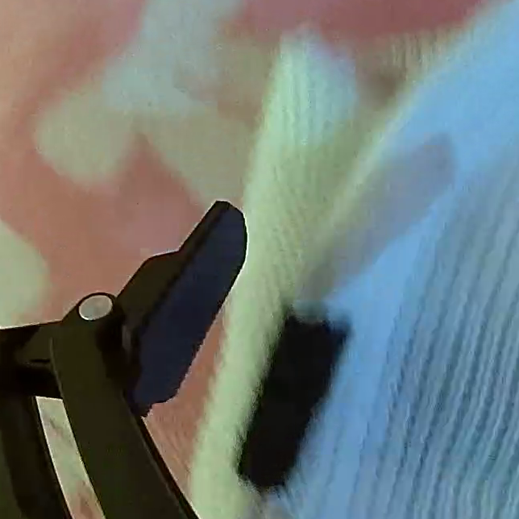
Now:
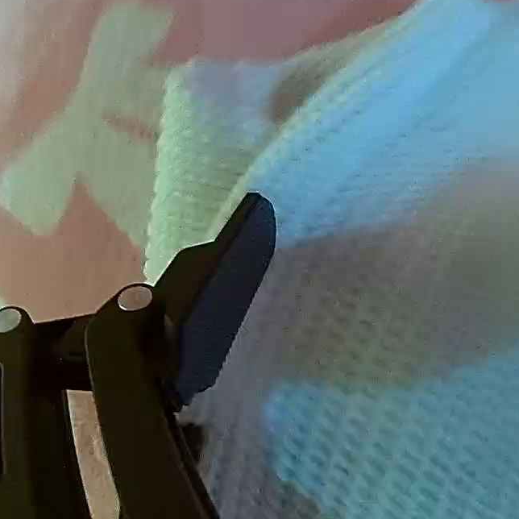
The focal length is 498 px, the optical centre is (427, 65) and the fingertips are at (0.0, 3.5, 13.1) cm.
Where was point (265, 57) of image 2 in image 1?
[358, 41]
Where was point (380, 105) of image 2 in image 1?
[458, 97]
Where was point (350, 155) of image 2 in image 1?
[427, 142]
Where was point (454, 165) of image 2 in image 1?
[502, 162]
